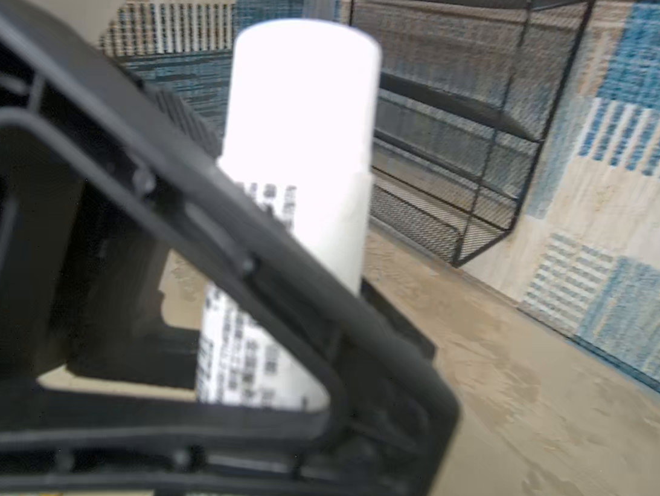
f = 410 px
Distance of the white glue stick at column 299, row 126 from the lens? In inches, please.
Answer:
2.4
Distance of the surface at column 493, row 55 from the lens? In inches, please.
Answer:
21.7
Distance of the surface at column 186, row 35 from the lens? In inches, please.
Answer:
22.4
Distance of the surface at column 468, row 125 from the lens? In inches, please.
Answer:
23.3
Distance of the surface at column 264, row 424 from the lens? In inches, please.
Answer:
2.2
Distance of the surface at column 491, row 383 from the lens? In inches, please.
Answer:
18.7
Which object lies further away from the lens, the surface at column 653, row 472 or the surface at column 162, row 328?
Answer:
surface at column 653, row 472
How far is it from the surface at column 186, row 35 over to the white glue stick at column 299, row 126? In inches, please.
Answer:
24.3
